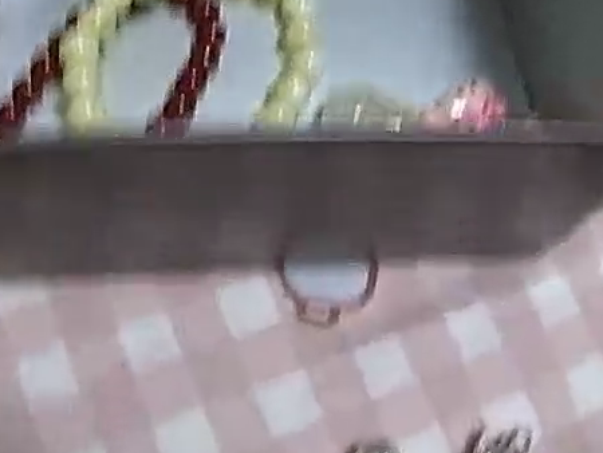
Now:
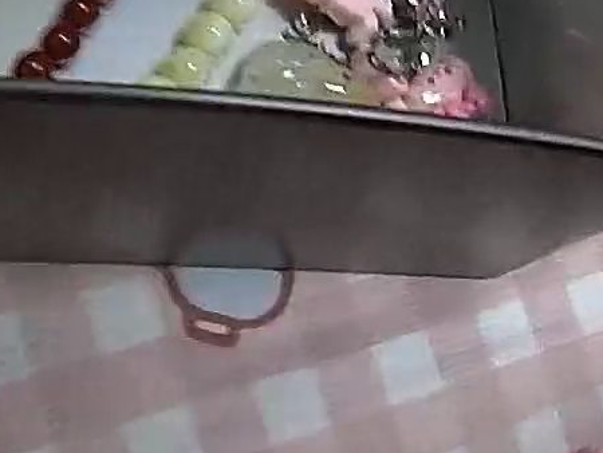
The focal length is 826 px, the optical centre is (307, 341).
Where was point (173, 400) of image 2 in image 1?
[291, 367]
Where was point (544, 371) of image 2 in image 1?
[586, 328]
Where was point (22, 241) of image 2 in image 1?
[168, 254]
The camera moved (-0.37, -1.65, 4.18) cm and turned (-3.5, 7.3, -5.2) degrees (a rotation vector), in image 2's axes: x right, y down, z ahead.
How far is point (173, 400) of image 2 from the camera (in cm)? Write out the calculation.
In image 1: (291, 367)
Lens distortion: small
With the camera's turn undone = (291, 367) rotated by (3.5, -7.3, 5.2) degrees = (185, 310)
Shift in y = 310 − 400 = -90 px
Pixels from centre = 310 − 341 = -31 px
Depth = (focal length × move down − pixels from centre × move ahead) ÷ shift = (826 × (-1.65) − (-31) × 4.18) ÷ (-90) = (-1362.9 − (-129.58)) ÷ (-90) = -1233.32 ÷ (-90) = 13.7 cm
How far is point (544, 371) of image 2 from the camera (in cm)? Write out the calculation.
In image 1: (586, 328)
Lens distortion: too large to triangulate
Estimated depth ≈ 16.4 cm
